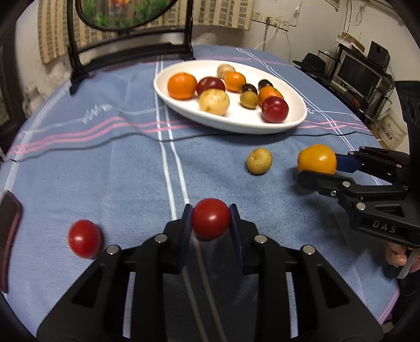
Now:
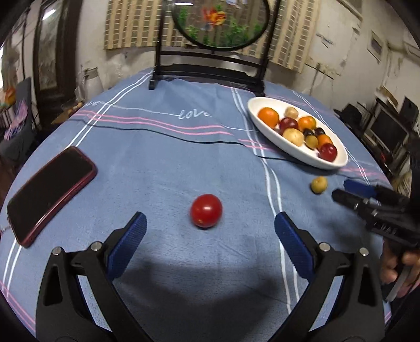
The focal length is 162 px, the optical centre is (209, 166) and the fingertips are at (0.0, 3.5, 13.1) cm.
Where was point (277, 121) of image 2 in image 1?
[193, 87]
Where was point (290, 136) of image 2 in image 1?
[205, 102]
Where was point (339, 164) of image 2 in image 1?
[294, 122]
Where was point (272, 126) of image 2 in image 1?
[186, 95]
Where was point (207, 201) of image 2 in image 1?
[78, 230]
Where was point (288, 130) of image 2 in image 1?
[203, 93]
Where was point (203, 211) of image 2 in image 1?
[76, 242]
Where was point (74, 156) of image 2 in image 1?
[7, 200]
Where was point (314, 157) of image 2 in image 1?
[245, 124]
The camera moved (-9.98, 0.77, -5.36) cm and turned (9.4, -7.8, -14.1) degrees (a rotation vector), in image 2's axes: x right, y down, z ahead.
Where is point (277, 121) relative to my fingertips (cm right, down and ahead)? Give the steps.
In image 1: (193, 87)
Lens distortion: too large to triangulate
Depth ≈ 28.4 cm
Right of the camera ≈ 12.9 cm
Down from the camera ≈ -8.7 cm
Offset = (right, down, depth) - fingertips = (12.9, -8.7, 28.4) - (0.0, 3.5, 13.1) = (12.9, -12.2, 15.3) cm
Would closing now pinch that exact spot? no
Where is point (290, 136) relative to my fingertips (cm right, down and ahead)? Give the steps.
In image 1: (205, 102)
Lens distortion: too large to triangulate
Depth ≈ 24.4 cm
Right of the camera ≈ 13.5 cm
Down from the camera ≈ -5.1 cm
Offset = (right, down, depth) - fingertips = (13.5, -5.1, 24.4) - (0.0, 3.5, 13.1) = (13.5, -8.6, 11.3) cm
Would closing now pinch that exact spot? no
